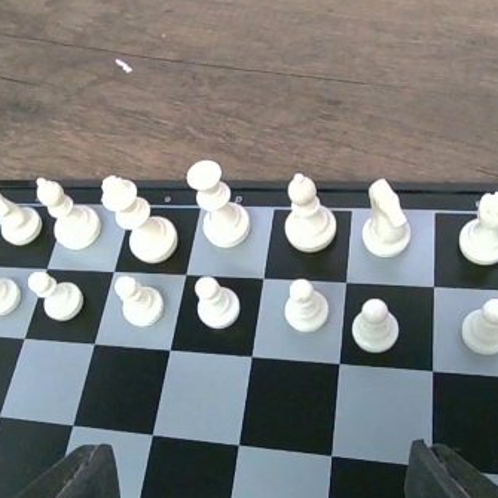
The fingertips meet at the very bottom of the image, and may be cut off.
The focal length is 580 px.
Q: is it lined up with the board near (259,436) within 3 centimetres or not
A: No
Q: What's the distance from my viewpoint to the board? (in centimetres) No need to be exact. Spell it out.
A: Twenty centimetres
